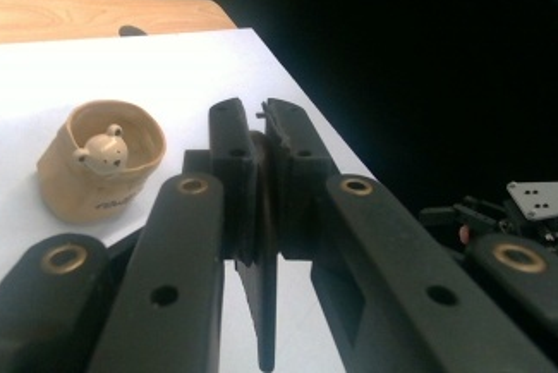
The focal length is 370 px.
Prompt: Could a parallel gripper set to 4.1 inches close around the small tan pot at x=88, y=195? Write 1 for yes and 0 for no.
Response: 1

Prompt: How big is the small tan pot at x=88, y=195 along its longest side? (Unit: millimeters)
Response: 105

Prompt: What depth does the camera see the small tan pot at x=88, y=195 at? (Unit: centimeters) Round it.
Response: 27

